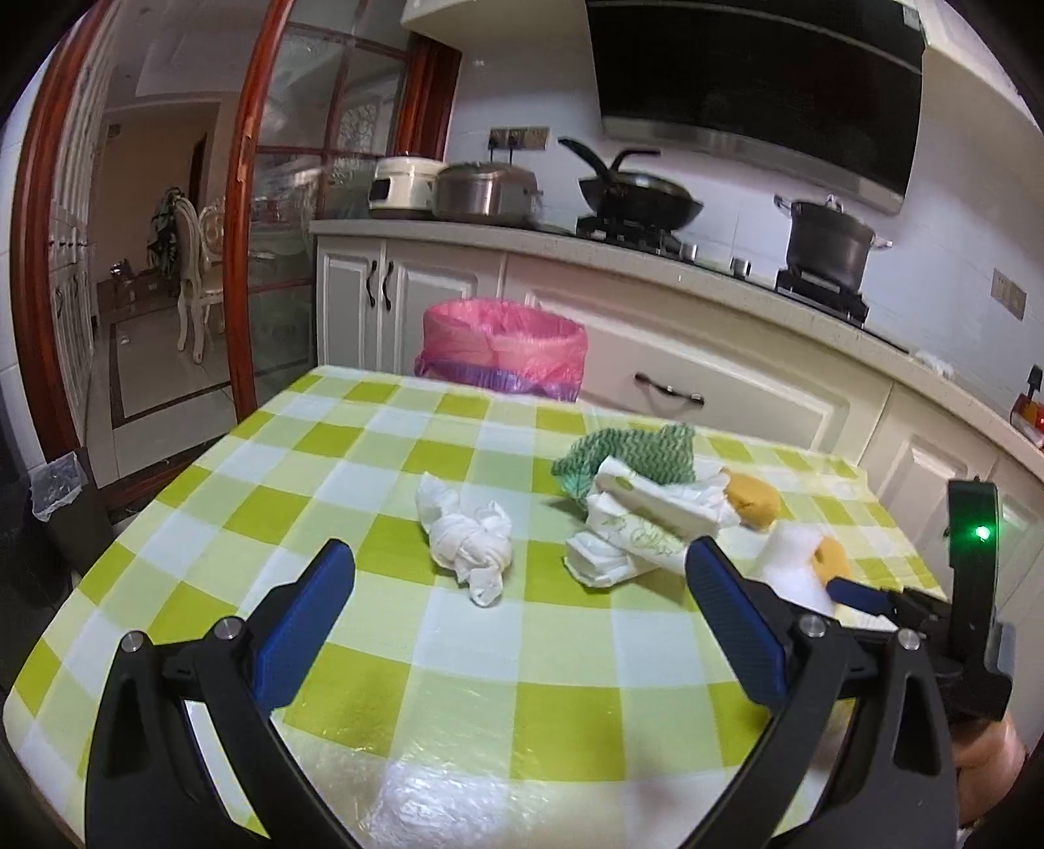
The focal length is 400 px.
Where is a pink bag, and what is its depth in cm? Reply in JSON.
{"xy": [506, 346], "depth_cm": 48.7}
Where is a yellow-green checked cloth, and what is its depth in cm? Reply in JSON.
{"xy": [563, 714], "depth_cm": 16.7}
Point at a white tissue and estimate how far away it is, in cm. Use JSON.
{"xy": [473, 546], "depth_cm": 22.6}
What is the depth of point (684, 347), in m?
0.62
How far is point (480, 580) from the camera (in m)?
0.23
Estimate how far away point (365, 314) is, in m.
1.04
